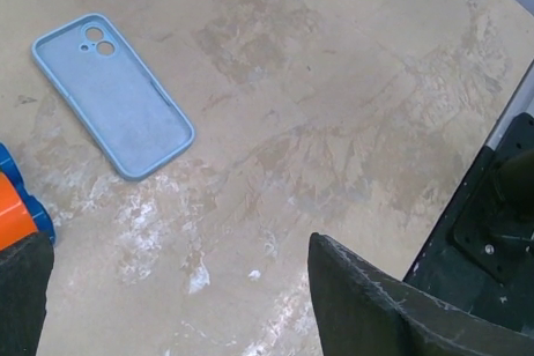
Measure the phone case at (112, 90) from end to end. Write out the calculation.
True size ~ 15.4 cm
Opposite edges: (64, 26), (166, 162)
Apparent size = sqrt((166 - 64)**2 + (162 - 26)**2) = 170 px
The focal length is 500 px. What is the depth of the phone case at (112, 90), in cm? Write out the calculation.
Depth = focal length * true size / apparent size = 500 * 15.4 / 170 = 45.3 cm
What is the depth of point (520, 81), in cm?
58.3
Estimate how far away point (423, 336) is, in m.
0.07
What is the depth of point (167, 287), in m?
0.39
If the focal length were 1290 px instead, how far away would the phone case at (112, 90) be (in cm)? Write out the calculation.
Depth = focal length * true size / apparent size = 1290 * 15.4 / 170 = 116.9 cm
